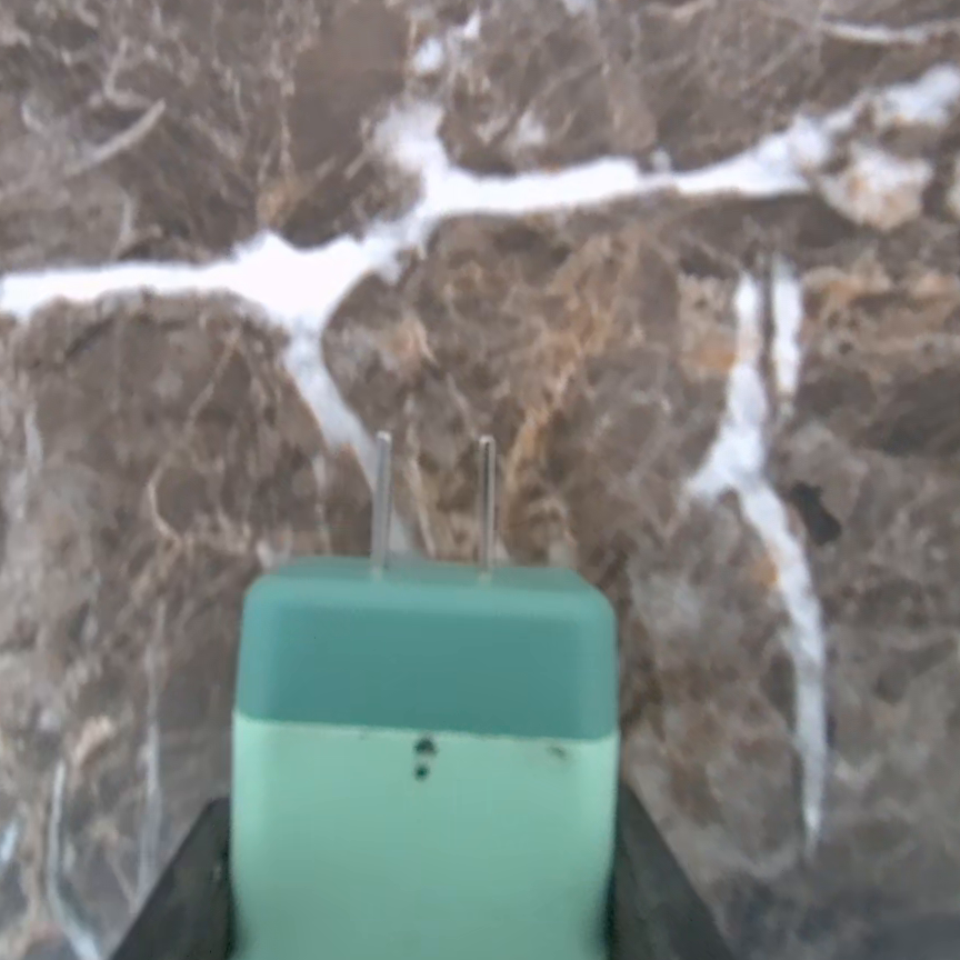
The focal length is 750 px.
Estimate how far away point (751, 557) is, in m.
0.102
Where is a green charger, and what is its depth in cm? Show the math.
Position in the image: (425, 787)
Edge pixels: (233, 742), (618, 762)
Size in pixels = sqrt((618 - 233)**2 + (762 - 742)**2) = 386 px
Physical size ~ 4.0 cm
Depth = focal length * physical size / size in pixels = 750 * 4.0 / 386 = 7.8 cm
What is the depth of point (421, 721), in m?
0.078
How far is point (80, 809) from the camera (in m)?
0.107
